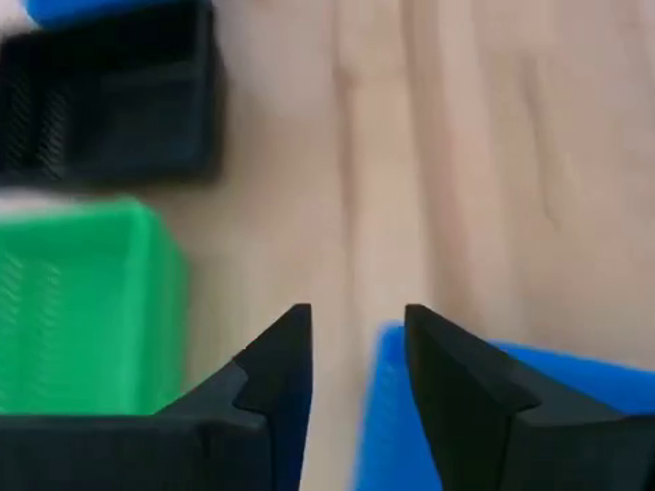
Q1. Estimate the distance between the camera and point (541, 175). Round it.
A1. The camera depth at point (541, 175) is 26 cm.

Q2. Say the depth of point (592, 332). Round it.
A2. Relative to the camera, point (592, 332) sits at a depth of 24 cm.

Q3. For point (534, 254) and point (306, 117), which is farther from the camera?
A3. Seen from the camera, of point (534, 254) and point (306, 117) the further one is point (306, 117).

